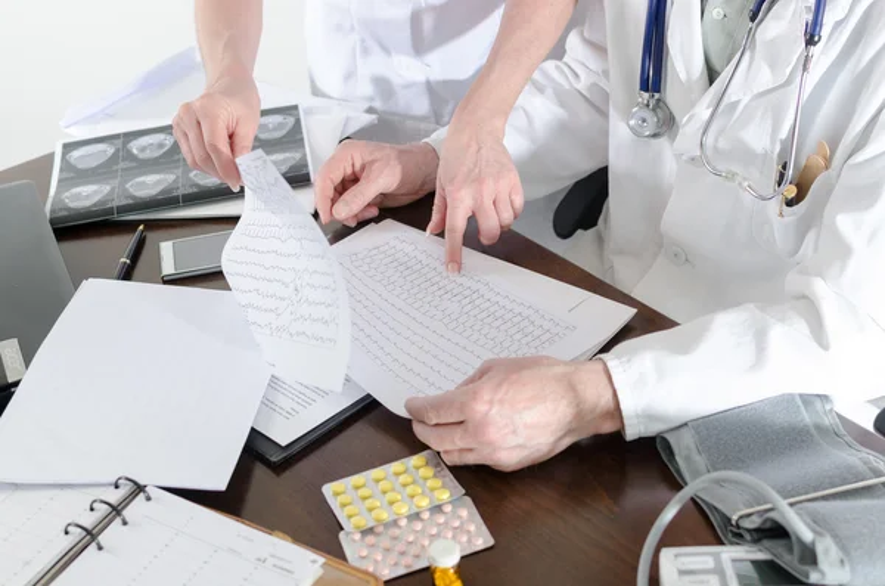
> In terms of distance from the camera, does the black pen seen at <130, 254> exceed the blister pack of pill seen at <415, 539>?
Yes.
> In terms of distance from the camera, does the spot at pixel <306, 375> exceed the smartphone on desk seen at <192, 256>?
No.
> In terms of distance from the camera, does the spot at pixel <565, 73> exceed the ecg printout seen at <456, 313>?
Yes.
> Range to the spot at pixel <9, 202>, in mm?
1305 millimeters.
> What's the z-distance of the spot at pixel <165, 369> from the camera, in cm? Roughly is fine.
110 centimeters.
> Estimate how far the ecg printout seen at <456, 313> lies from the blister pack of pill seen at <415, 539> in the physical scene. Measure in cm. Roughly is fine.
25 centimeters.
